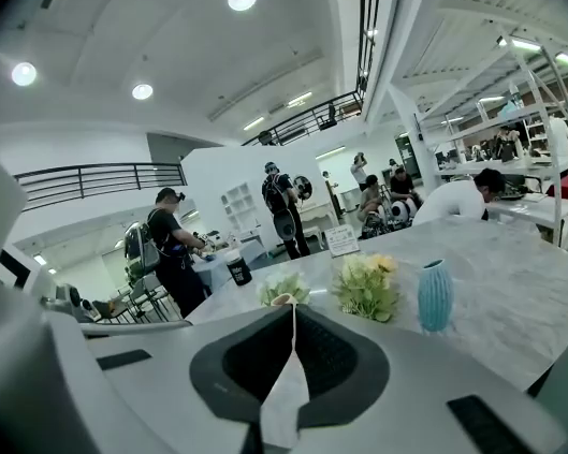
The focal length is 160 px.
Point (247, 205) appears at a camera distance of 12.7 ft.
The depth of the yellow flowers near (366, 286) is 0.9 ft.
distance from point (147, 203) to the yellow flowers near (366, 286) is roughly 15.9 ft
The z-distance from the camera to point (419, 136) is 6.0 ft.
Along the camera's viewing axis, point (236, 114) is 16.4 ft out.
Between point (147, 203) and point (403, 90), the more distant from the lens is point (147, 203).
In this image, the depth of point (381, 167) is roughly 13.7 ft.
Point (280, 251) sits 12.1 ft from the camera.
